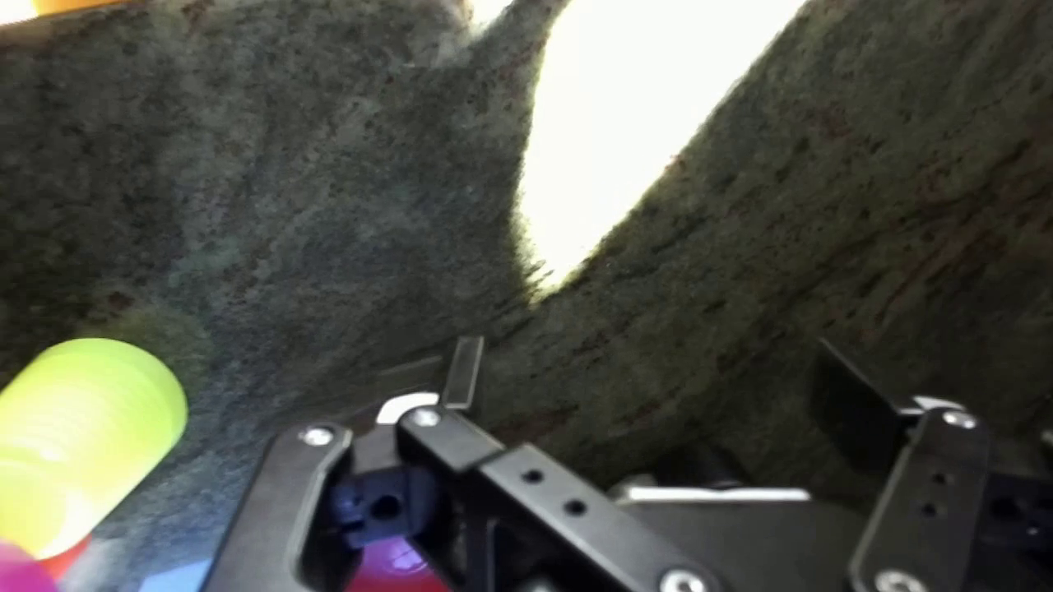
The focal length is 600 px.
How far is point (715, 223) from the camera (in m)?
0.349
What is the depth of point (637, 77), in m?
0.312
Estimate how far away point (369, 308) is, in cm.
32.3
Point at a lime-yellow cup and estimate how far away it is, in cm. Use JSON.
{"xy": [93, 404], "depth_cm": 26.5}
